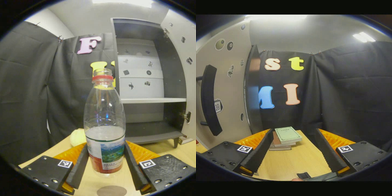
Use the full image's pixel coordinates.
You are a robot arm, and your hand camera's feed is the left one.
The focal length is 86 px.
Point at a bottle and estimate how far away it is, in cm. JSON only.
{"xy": [105, 119], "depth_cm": 9.8}
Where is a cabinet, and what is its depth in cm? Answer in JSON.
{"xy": [150, 81], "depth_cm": 59.7}
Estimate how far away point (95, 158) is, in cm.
9.4
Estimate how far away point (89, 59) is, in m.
0.84
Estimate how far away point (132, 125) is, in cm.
51.7
